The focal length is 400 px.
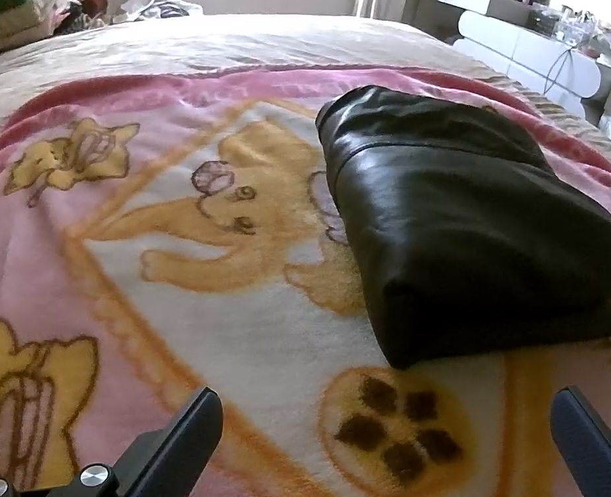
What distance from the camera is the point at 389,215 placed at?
243 millimetres

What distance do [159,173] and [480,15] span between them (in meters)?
2.237

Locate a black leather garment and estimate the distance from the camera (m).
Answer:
[464,225], 0.226 m

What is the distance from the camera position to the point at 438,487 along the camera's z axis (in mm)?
175

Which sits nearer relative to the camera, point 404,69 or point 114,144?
point 114,144

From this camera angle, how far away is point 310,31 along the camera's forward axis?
45.77 inches

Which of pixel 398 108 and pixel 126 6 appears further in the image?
pixel 126 6

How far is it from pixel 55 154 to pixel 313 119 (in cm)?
36.4

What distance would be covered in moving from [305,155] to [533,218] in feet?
0.939

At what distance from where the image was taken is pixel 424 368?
24.0cm

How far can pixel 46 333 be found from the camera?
0.820 ft

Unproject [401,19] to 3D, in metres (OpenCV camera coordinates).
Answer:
(0.622, -1.696, 2.575)

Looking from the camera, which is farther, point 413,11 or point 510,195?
point 413,11

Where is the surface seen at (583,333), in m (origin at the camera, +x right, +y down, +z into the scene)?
(0.206, 0.062, 0.246)

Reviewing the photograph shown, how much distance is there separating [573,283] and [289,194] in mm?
268

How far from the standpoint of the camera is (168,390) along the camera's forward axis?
0.727 ft

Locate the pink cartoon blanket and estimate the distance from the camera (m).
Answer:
(121, 271), 0.302 m

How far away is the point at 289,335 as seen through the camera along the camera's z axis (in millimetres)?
260

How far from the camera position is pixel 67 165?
441 millimetres
